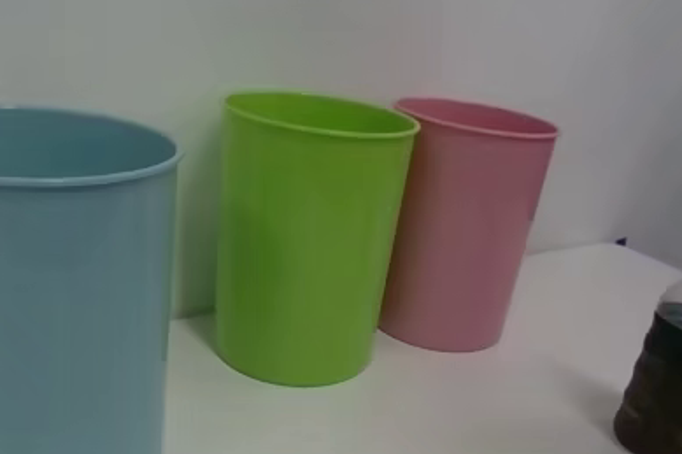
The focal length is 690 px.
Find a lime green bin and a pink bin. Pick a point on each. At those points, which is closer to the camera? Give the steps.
Lime green bin: at (309, 212), depth ≈ 49.6 cm
Pink bin: at (472, 193), depth ≈ 57.9 cm
Depths: 49.6 < 57.9
Answer: lime green bin
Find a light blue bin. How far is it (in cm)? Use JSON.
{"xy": [55, 263], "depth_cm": 31.8}
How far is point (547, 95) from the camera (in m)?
0.81
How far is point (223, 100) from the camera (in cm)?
55.7
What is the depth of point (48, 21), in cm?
46.8
